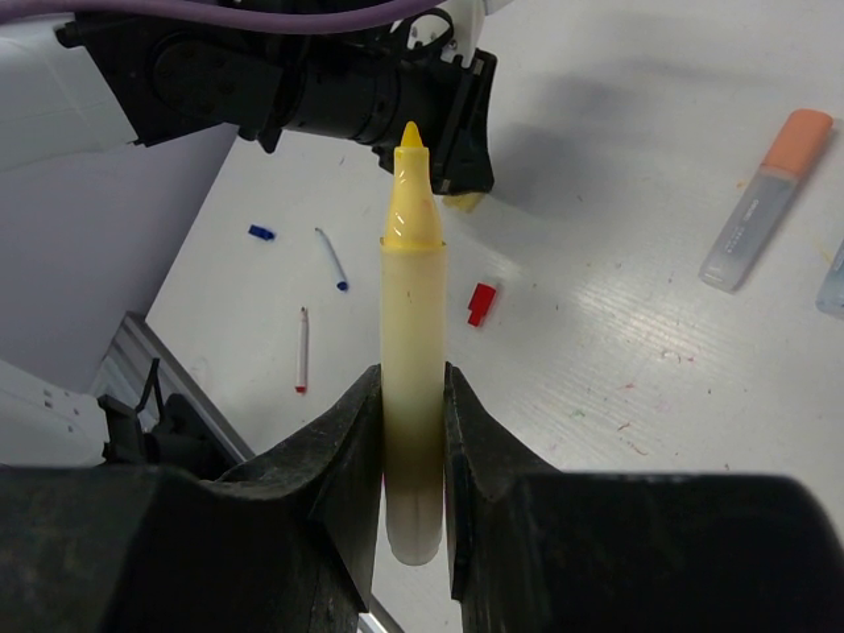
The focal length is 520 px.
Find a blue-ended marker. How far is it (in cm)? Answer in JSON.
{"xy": [340, 280], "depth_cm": 52.1}
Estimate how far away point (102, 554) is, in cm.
3.0
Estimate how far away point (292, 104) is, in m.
0.278
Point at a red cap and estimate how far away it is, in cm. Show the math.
Position in the image: (484, 293)
Edge pixels: (471, 325), (488, 285)
Span in pixels = sqrt((488 - 471)^2 + (325 - 285)^2) = 43 px
Physical span ≈ 3.5 cm
Distance = focal length * physical span / span in pixels = 520 * 3.5 / 43 = 42.3 cm
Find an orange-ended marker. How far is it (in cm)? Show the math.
Position in the image: (795, 150)
Edge pixels: (713, 287), (818, 111)
Span in pixels = sqrt((818 - 713)^2 + (287 - 111)^2) = 205 px
Physical span ≈ 12.0 cm
Distance = focal length * physical span / span in pixels = 520 * 12.0 / 205 = 30.4 cm
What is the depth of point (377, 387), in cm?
12.2
